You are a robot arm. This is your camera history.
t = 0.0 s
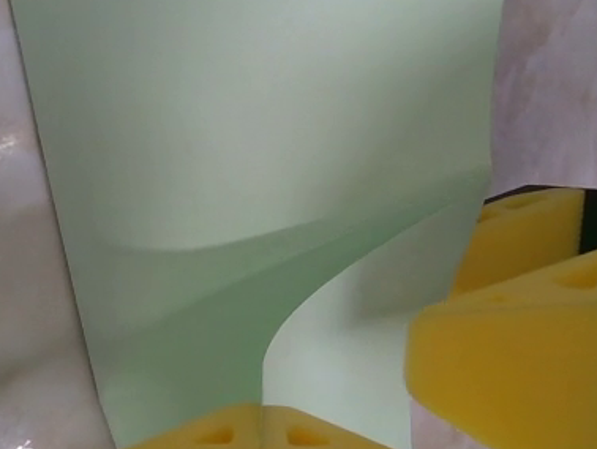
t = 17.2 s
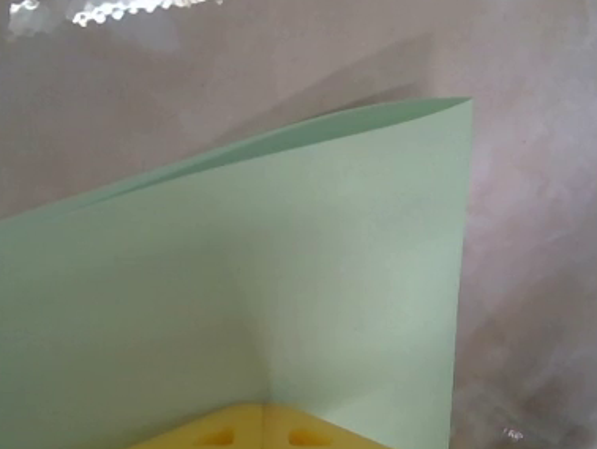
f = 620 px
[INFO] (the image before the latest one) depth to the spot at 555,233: 0.149 m
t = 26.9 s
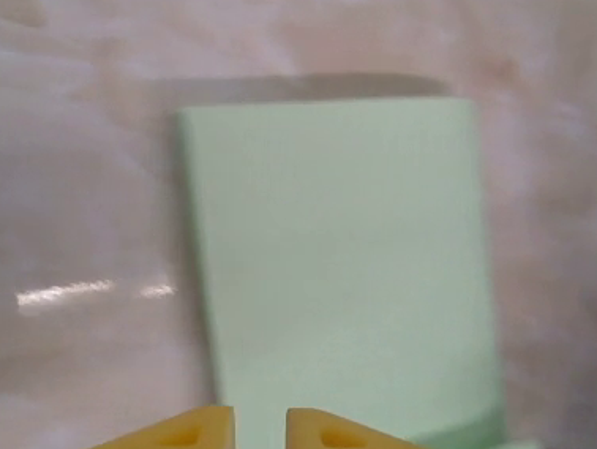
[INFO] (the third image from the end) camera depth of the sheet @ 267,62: 0.113 m
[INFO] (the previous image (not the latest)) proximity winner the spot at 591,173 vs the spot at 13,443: the spot at 13,443
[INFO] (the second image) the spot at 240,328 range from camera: 0.085 m
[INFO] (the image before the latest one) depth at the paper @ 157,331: 0.078 m
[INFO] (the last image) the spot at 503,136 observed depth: 0.210 m
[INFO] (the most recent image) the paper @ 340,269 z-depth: 0.174 m
